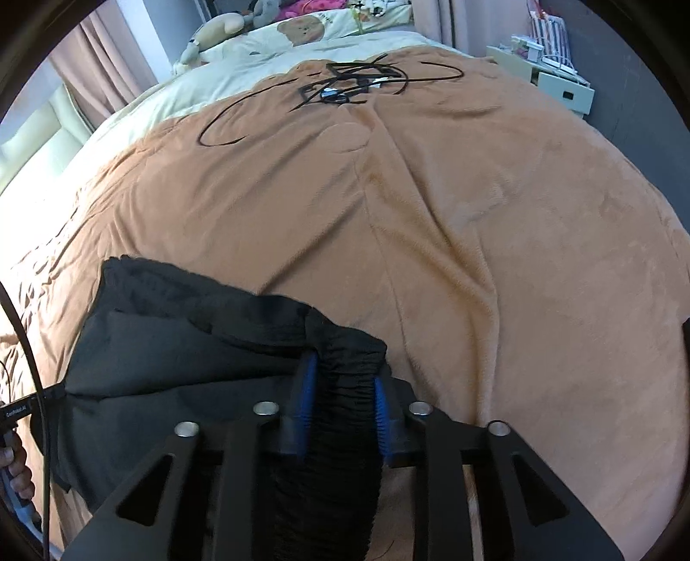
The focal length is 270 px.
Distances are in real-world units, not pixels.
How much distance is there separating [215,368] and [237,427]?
7.7 cm

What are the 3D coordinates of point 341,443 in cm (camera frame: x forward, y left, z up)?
(11.1, 0.0, -7.1)

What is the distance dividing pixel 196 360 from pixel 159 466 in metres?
0.091

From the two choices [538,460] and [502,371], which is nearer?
[538,460]

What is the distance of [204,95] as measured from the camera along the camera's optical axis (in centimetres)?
56.7

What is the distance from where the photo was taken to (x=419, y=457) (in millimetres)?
64

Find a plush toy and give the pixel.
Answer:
(216, 29)

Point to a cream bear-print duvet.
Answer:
(301, 34)

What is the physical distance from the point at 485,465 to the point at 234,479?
0.066 metres

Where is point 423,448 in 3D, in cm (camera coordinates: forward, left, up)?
(6.4, -2.3, -4.5)

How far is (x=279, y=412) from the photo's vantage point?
0.078 m

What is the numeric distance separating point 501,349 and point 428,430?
106 mm

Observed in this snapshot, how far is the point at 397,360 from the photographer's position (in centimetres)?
15.8

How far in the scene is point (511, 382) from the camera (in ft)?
0.448

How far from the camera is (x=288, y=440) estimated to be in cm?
6.7

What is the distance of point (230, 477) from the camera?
1.91 inches

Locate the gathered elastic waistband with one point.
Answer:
(342,388)

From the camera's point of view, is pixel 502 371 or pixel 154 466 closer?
pixel 154 466

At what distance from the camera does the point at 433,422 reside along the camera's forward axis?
0.073 meters
